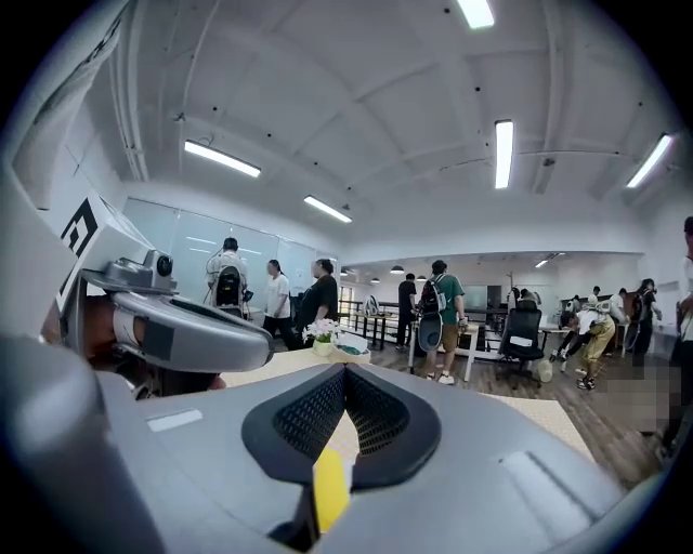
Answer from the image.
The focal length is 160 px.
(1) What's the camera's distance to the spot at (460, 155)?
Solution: 2.1 metres
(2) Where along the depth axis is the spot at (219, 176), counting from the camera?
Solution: 2.5 metres
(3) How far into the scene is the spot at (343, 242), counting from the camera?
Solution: 5.1 metres
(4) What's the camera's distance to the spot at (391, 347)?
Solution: 3.4 metres
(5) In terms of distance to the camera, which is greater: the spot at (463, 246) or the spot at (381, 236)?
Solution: the spot at (381, 236)
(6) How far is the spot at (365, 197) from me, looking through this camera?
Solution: 3.9 metres
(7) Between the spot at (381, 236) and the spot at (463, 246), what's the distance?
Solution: 2.0 metres
